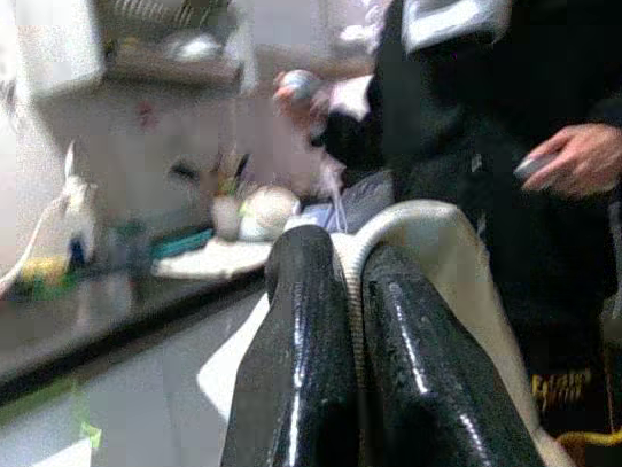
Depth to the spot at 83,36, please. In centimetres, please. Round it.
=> 103
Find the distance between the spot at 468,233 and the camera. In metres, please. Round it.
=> 0.11
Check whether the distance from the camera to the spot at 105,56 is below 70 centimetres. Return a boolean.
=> False
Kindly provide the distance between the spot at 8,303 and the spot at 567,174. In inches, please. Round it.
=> 42
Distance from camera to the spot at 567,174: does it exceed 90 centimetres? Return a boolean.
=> False
